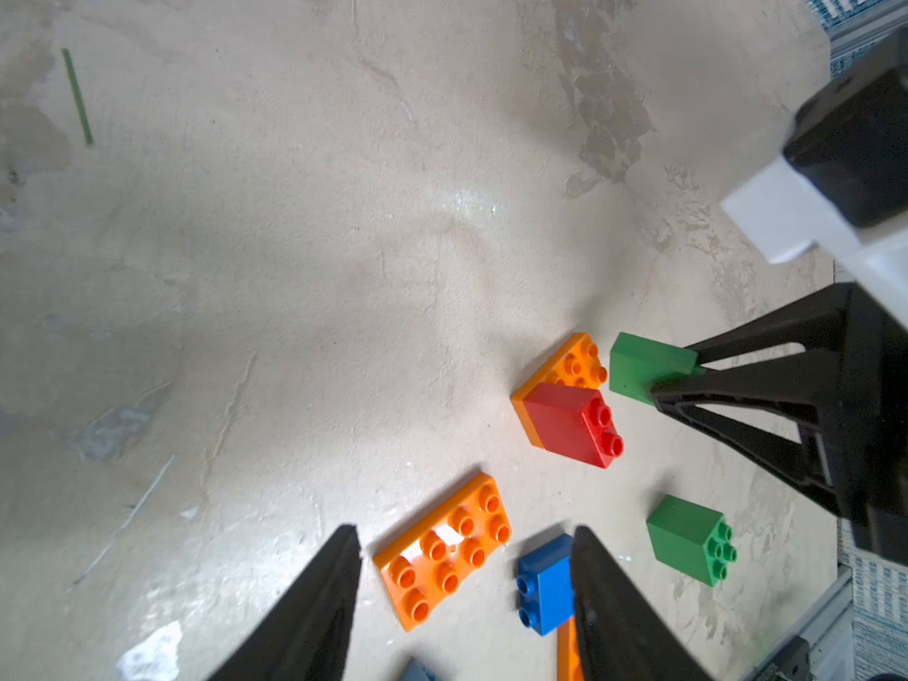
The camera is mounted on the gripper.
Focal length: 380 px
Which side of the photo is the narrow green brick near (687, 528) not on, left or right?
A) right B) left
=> B
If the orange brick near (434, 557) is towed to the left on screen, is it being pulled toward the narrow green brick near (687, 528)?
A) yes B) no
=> B
